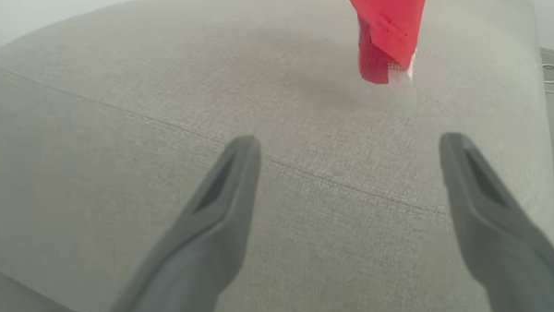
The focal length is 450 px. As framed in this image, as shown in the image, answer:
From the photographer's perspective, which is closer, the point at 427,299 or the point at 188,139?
the point at 427,299

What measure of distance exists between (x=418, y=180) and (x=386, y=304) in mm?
86

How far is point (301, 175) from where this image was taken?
32.3 centimetres

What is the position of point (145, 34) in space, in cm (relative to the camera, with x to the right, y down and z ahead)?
(-12.5, -11.9, 45.7)

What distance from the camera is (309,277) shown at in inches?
12.73

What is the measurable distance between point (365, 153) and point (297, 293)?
0.110 meters

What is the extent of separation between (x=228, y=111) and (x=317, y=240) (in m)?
0.123

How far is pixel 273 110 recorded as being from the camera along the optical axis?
36.1 cm

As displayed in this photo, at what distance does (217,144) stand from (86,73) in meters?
0.148

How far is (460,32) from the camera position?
0.524m

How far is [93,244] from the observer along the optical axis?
16.40 inches

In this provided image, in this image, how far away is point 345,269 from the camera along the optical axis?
12.17 inches

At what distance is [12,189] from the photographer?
17.51 inches

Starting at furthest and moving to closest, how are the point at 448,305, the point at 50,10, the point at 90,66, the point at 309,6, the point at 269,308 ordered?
the point at 50,10
the point at 309,6
the point at 90,66
the point at 269,308
the point at 448,305

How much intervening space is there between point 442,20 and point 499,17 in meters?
0.153

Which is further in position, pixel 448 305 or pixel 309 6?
pixel 309 6

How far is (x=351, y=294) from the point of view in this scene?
312mm

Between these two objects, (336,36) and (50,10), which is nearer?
(336,36)

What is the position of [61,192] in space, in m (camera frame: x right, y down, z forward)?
(-0.176, 0.029, 0.412)

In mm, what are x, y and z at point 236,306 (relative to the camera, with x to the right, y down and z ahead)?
(-28, 115, 366)

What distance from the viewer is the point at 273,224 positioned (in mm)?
328

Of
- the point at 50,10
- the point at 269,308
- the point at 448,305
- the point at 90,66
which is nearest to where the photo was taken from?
the point at 448,305

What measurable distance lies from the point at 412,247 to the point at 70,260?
31.0cm
